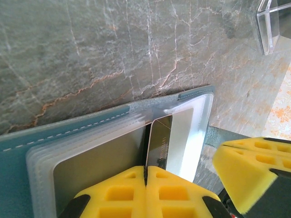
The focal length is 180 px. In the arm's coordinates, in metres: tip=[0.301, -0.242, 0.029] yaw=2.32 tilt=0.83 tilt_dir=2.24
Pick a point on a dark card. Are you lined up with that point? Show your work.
Dark card: pixel (160, 144)
Going straight down, the gripper lands at: (137, 169)
Gap right in the picture ≈ 0.017 m
Gap up in the picture ≈ 0.007 m
Picture right, in the arm's axes = (cos(yaw), sin(yaw)) = (cos(2.32), sin(2.32)) = (-0.681, 0.732)
Picture up, in the arm's axes = (-sin(yaw), cos(yaw)) = (-0.732, -0.681)
Move = gap right · picture right + gap up · picture up = 0.017 · (-0.681, 0.732) + 0.007 · (-0.732, -0.681) = (-0.017, 0.008) m
Target = tip + move = (0.301, -0.242) + (-0.017, 0.008) = (0.284, -0.234) m
Length of the move = √((-0.017)² + 0.008²) = 0.019 m
Lined up (within 0.02 m)? 0.019 < 0.02, so yes
